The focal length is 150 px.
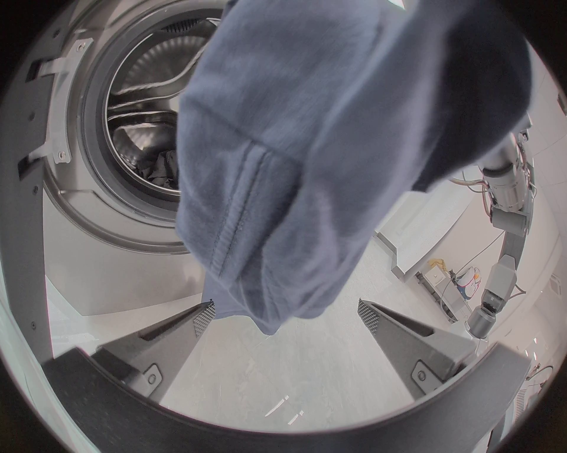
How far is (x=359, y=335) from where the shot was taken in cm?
59.2

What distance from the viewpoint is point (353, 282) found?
934 mm

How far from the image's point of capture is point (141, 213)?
167 millimetres

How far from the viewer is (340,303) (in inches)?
27.99

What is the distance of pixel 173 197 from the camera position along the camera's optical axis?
0.237m

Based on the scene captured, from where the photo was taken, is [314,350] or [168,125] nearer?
[168,125]

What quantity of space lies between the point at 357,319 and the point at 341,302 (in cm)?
12.6

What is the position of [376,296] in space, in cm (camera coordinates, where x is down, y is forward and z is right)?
(50.8, 93.3, 67.2)

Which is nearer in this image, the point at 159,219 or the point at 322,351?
the point at 159,219

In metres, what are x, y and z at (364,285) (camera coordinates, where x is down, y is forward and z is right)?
(0.427, 0.971, 0.584)

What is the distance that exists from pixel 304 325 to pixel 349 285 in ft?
1.616

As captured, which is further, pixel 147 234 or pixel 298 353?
pixel 298 353

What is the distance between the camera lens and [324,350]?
463mm

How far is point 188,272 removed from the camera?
315 millimetres

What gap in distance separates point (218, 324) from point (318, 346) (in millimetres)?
368

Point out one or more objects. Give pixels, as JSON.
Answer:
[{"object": "garment", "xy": [284, 148]}]

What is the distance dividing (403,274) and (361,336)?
1.230 metres

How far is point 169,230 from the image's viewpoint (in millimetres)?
218
